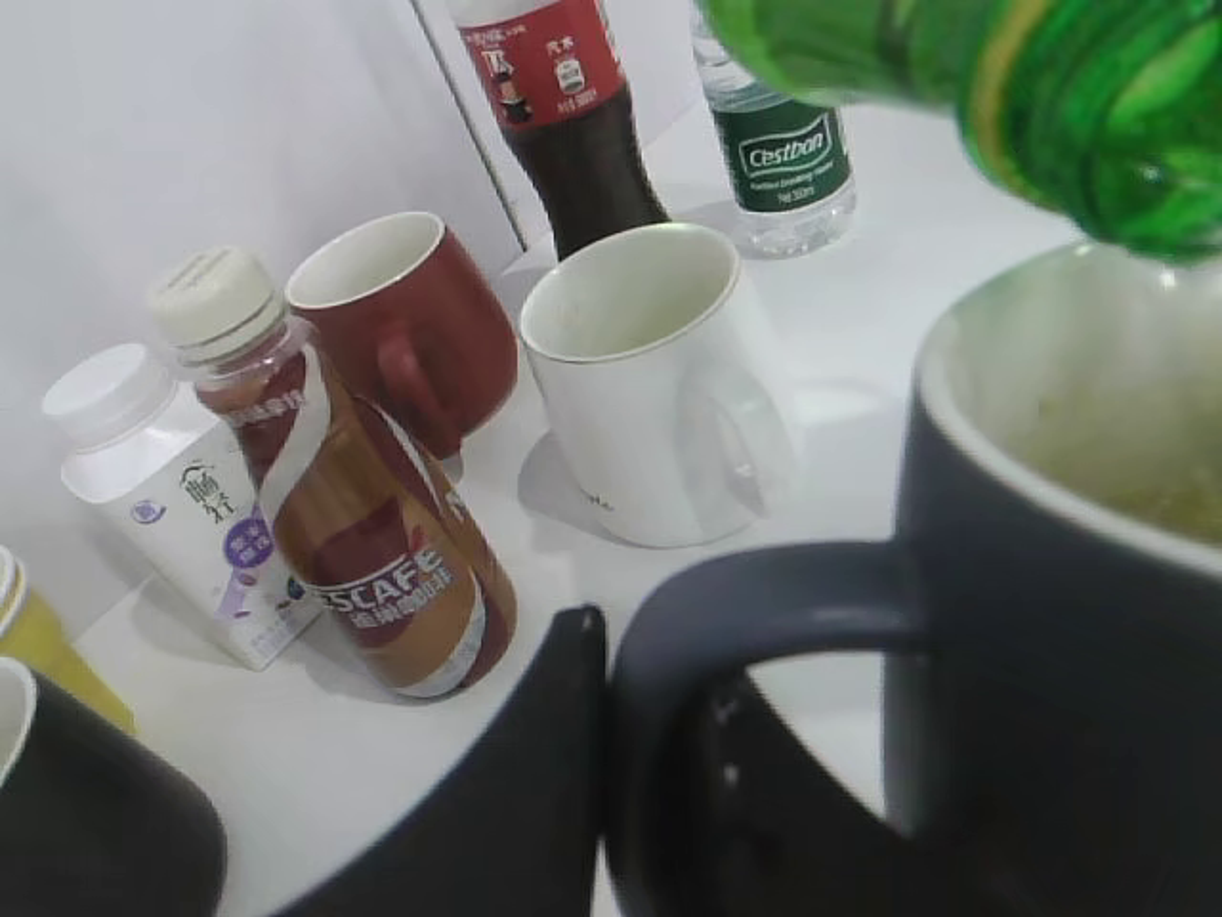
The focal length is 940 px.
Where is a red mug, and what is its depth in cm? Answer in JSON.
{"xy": [411, 325], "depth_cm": 40.2}
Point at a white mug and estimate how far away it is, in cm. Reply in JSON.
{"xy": [659, 383], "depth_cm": 29.9}
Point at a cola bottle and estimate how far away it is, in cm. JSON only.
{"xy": [575, 115], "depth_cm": 40.4}
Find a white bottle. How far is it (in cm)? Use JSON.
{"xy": [163, 505], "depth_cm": 32.5}
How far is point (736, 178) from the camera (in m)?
0.463
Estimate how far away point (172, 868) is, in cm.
27.8
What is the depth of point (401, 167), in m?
0.513
